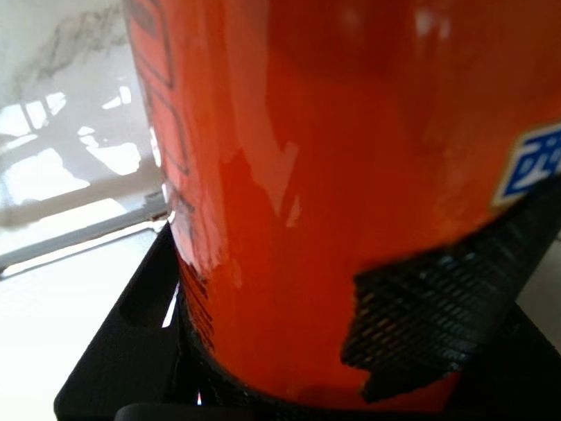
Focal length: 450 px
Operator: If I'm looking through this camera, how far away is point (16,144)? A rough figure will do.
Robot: about 42 cm
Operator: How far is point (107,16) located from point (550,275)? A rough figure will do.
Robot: about 46 cm
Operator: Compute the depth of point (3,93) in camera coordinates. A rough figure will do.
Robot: about 40 cm
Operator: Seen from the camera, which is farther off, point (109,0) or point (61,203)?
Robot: point (61,203)
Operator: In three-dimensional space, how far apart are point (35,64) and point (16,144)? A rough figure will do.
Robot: about 8 cm
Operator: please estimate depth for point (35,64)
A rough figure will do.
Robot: about 40 cm
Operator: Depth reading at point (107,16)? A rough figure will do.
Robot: about 40 cm
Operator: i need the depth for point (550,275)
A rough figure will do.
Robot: about 41 cm
